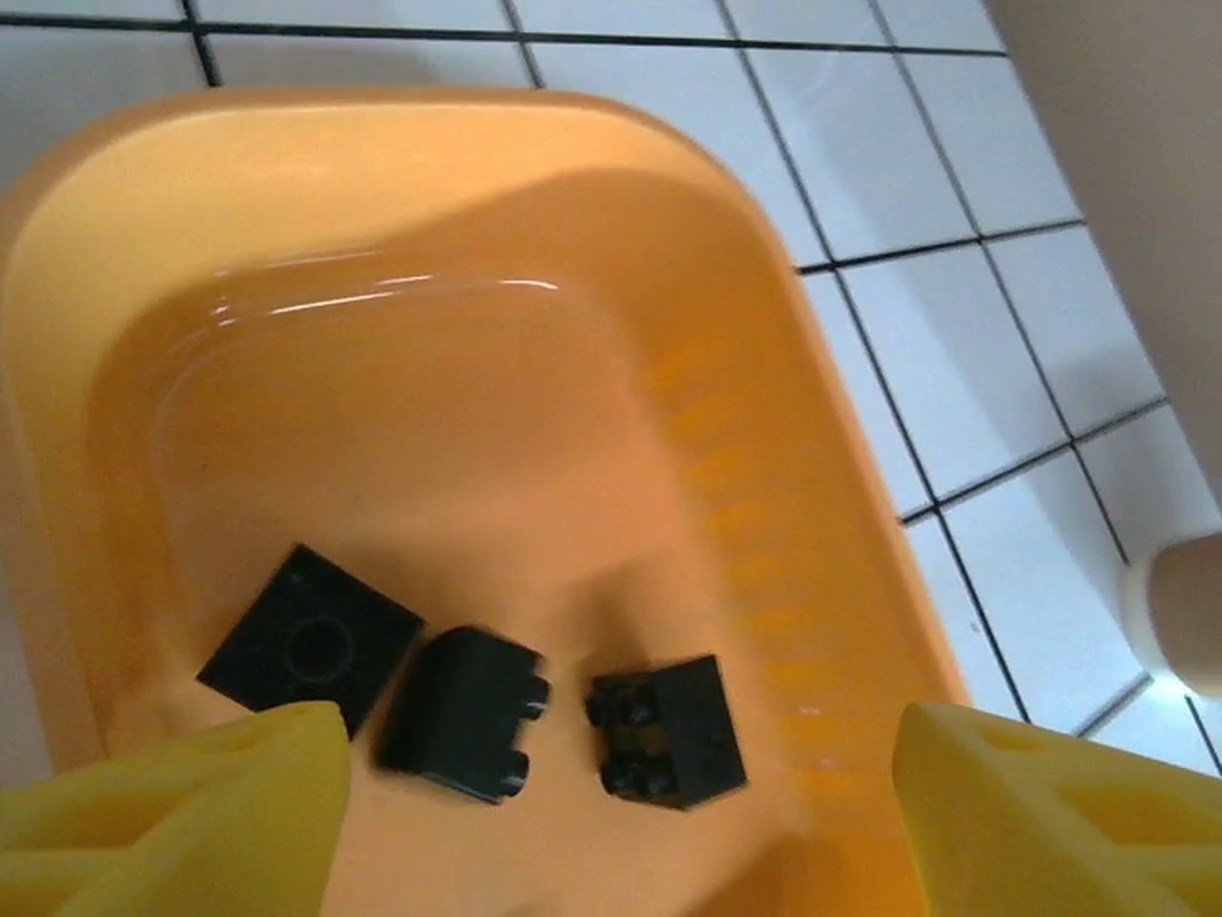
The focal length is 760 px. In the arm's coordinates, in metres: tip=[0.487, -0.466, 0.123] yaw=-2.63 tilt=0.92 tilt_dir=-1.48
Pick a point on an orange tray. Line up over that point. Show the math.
Orange tray: at (482, 344)
Spot straight below the gripper: (438, 737)
Error right in the image ≈ 0.009 m
Error up in the image ≈ 0.103 m
Image right, in the arm's axes = (cos(yaw), sin(yaw)) = (cos(-2.63), sin(-2.63)) = (-0.872, -0.490)
Image up, in the arm's axes = (-sin(yaw), cos(yaw)) = (0.490, -0.872)
Move = error right × image right + error up × image up = 0.009 × (-0.872, -0.490) + 0.103 × (0.490, -0.872) = (0.043, -0.094) m
Target = tip + move = (0.487, -0.466) + (0.043, -0.094) = (0.530, -0.560) m
Length of the move = √(0.043² + (-0.094)²) = 0.103 m
Already lined up (within 0.02 m)? 0.103 ≥ 0.02, so no
